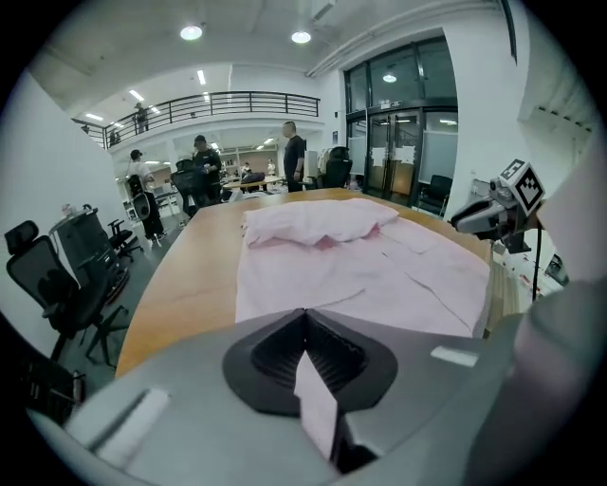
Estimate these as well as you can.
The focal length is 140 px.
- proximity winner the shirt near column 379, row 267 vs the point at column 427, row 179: shirt near column 379, row 267
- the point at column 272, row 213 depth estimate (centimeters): 43.5
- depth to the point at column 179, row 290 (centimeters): 21.5
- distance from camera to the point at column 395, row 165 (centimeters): 319.9
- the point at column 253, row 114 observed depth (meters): 3.573
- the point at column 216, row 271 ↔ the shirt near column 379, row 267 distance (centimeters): 32.5
